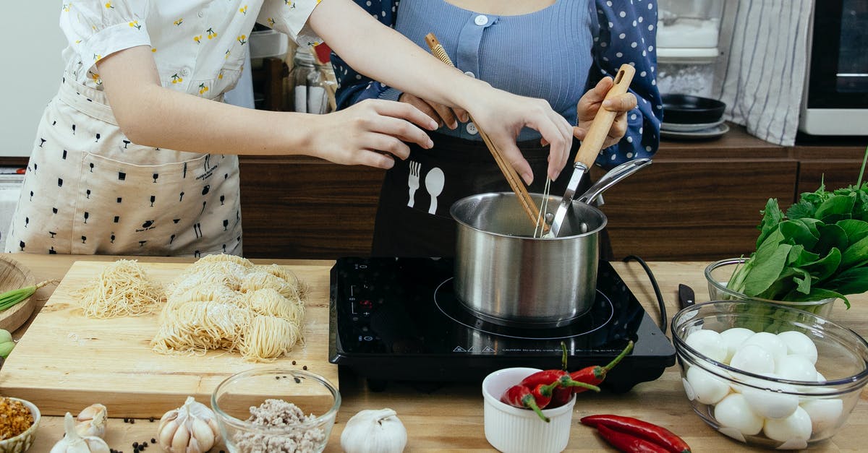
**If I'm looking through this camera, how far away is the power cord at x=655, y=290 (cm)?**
about 140.5 cm

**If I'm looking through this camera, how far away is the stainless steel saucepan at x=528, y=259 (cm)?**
about 117.6 cm

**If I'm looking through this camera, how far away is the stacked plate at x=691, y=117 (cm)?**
about 219.4 cm

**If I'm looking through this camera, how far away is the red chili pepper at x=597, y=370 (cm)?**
about 106.5 cm

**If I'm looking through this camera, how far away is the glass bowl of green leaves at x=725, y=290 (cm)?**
about 129.4 cm

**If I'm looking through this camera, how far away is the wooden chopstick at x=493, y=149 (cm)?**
about 130.8 cm

